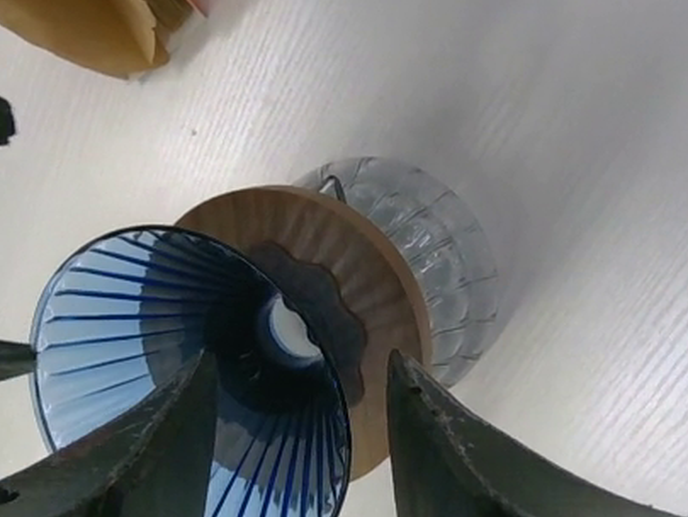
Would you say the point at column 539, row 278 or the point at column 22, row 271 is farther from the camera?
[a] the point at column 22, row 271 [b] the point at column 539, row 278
[a] the point at column 22, row 271
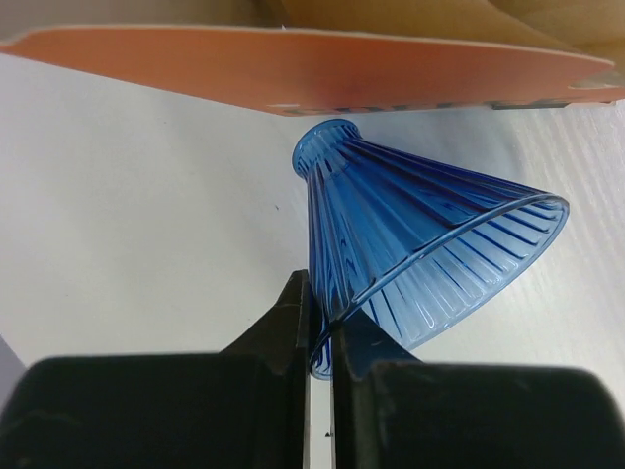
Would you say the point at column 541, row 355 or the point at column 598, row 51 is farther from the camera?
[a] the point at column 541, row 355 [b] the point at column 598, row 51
[a] the point at column 541, row 355
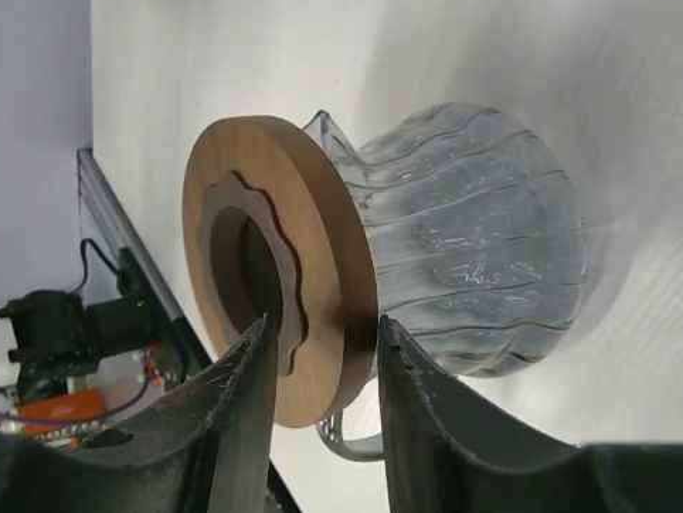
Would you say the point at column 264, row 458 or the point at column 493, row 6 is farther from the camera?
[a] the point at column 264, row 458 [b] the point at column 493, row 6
[b] the point at column 493, row 6
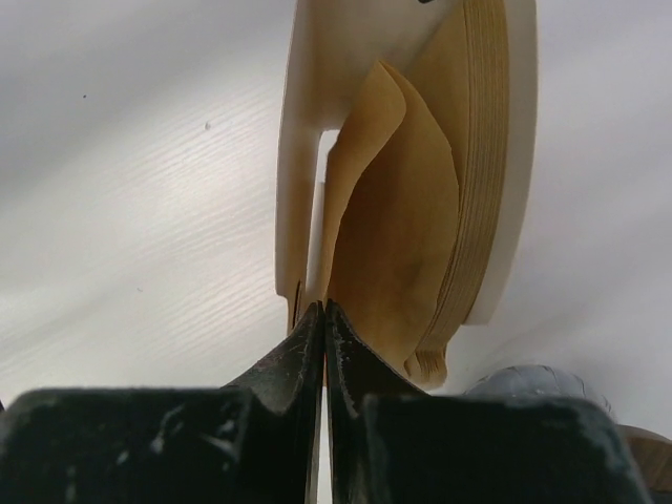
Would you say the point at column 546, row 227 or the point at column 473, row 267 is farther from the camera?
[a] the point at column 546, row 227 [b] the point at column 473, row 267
[a] the point at column 546, row 227
